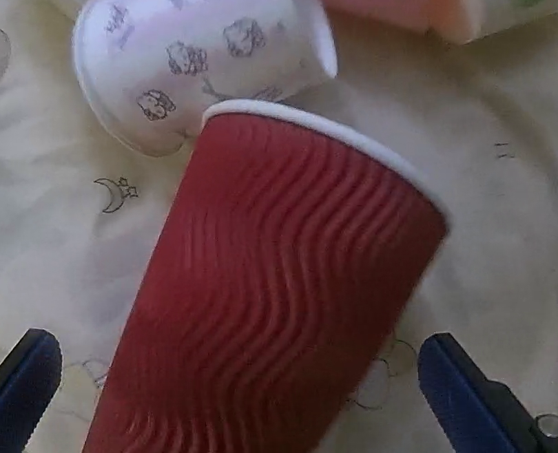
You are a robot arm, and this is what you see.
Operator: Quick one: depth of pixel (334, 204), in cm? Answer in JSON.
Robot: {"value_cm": 9.4}
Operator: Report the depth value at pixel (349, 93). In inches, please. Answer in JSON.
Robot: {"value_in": 6.7}
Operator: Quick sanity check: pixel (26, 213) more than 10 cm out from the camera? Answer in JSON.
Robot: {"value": true}
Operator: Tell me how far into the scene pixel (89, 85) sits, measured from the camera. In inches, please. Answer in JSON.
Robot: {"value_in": 4.8}
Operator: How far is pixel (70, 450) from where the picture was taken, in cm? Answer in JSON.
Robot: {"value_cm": 14.5}
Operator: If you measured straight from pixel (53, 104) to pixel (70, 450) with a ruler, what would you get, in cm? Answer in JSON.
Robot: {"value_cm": 14.8}
